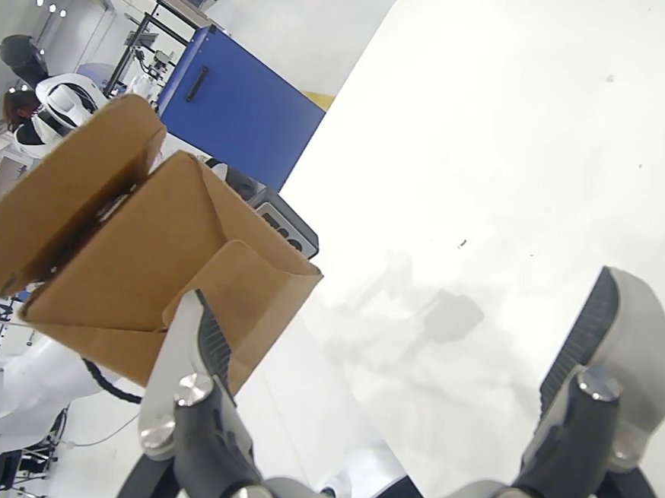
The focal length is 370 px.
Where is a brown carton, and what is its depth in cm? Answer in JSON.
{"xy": [115, 276], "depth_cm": 13.0}
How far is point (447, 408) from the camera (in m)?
0.329
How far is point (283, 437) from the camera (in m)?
1.523
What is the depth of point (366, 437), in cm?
125.4
